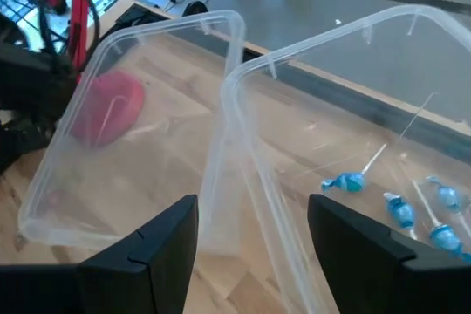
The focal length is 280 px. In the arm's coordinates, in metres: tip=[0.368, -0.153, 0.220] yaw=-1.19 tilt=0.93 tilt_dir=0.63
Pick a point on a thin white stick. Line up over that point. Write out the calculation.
Thin white stick: at (435, 221)
Going straight down, the gripper lands at: (309, 280)
Offset right in the picture ≈ 0.131 m
Offset up in the picture ≈ 0.049 m
Picture right, in the arm's axes = (cos(yaw), sin(yaw)) = (cos(-1.19), sin(-1.19)) = (0.372, -0.928)
Picture up, in the arm's axes = (-sin(yaw), cos(yaw)) = (0.928, 0.372)
Move = offset right × picture right + offset up × picture up = 0.131 × (0.372, -0.928) + 0.049 × (0.928, 0.372) = (0.094, -0.103) m
Goal = tip + move = (0.368, -0.153) + (0.094, -0.103) = (0.462, -0.256) m
Length of the move = √(0.094² + (-0.103)²) = 0.139 m
Already lined up (within 0.02 m)? 0.139 ≥ 0.02, so no
